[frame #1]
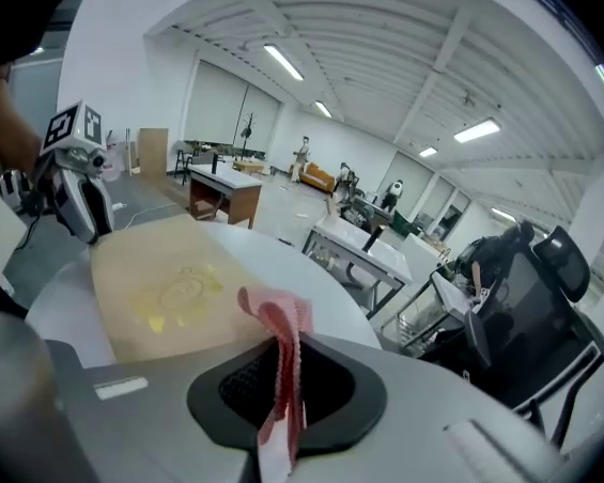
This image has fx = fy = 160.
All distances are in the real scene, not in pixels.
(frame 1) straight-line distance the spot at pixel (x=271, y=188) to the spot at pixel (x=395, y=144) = 15.9 ft.
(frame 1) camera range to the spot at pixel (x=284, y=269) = 0.9 ft.
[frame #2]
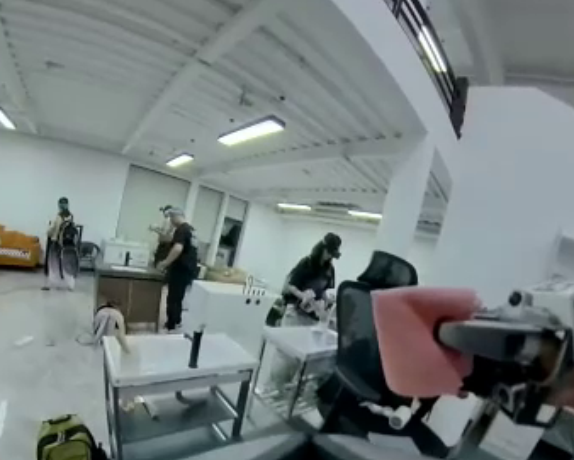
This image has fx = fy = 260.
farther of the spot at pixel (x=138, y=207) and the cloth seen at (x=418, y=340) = The spot at pixel (x=138, y=207).
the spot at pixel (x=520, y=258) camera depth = 6.4 ft.
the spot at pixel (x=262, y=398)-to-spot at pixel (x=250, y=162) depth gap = 10.8 ft.
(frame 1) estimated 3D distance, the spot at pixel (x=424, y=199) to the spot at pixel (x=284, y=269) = 23.5 ft.
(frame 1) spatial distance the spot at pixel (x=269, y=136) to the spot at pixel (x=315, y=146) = 6.0 ft.
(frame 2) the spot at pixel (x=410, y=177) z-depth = 7.3 ft.
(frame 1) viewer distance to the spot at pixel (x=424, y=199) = 17.7 ft.
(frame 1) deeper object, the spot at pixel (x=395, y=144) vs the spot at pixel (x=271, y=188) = The spot at pixel (x=395, y=144).
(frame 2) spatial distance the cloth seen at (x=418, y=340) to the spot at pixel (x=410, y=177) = 7.7 ft.
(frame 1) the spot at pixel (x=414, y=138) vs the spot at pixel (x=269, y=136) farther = The spot at pixel (x=269, y=136).
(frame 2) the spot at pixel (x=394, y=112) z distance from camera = 7.1 ft.
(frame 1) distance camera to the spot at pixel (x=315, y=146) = 19.6 ft.
